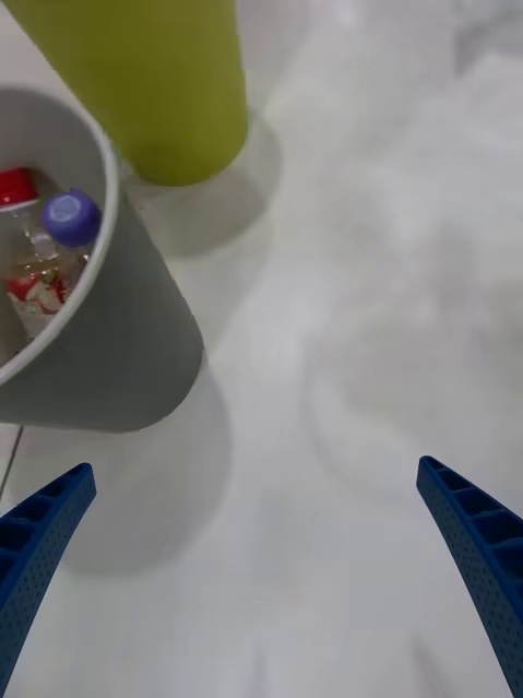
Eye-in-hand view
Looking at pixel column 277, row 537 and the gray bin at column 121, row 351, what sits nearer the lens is the gray bin at column 121, row 351.
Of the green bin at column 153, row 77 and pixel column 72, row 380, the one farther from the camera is the green bin at column 153, row 77.
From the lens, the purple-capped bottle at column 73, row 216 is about 10 in away.
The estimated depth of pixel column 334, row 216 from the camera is 18 in.
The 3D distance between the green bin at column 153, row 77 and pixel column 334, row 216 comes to 8 in.
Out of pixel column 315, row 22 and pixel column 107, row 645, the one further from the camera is pixel column 315, row 22.
